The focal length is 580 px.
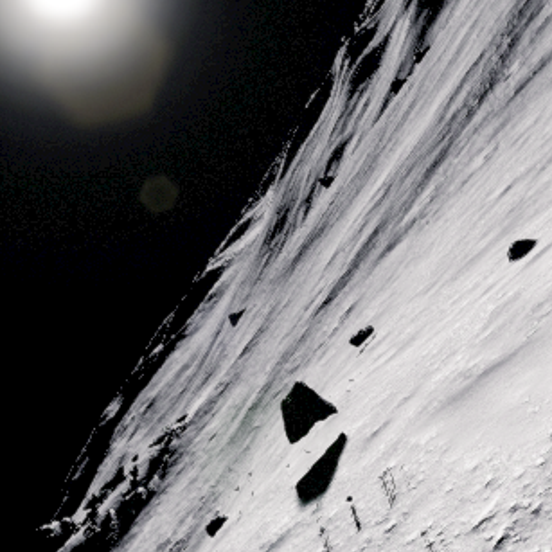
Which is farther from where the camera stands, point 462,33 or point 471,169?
point 462,33

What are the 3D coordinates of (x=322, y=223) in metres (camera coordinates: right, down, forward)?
(3.28, -4.04, 44.76)

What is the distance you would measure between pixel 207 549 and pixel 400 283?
7.72 m

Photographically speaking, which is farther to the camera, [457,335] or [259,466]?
[259,466]

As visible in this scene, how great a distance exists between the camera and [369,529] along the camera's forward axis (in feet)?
12.7

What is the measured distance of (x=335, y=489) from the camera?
5168 mm

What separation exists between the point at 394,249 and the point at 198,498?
14029 millimetres

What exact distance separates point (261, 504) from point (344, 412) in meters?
1.75

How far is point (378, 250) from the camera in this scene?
21.2 metres

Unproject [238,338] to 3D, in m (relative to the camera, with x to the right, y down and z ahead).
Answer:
(-3.75, 5.73, 53.50)

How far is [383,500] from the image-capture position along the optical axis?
4.09 meters

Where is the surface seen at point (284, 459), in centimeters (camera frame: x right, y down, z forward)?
(8, 281, 913)

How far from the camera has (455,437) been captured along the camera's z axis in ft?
13.2

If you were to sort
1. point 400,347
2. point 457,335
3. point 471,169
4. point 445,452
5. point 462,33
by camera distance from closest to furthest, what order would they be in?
1. point 445,452
2. point 457,335
3. point 400,347
4. point 471,169
5. point 462,33

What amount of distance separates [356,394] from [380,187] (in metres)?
22.8

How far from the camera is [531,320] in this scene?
4.72 m

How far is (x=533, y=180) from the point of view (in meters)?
10.4

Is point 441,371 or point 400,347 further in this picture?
point 400,347

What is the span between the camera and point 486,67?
74.3 ft

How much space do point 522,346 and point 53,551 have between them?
51.4 meters

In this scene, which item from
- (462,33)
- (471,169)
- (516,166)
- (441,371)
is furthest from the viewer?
(462,33)

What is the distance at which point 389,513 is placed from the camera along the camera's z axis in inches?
151

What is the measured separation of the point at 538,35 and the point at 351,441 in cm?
1658
